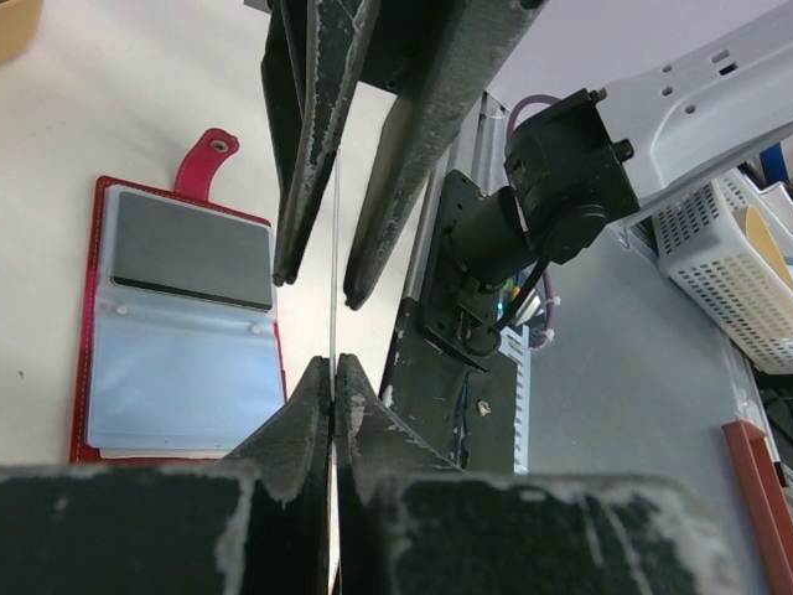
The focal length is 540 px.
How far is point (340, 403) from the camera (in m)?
0.10
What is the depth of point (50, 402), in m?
0.22
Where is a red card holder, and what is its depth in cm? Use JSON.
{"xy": [179, 335], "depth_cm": 26.3}
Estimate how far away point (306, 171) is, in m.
0.12
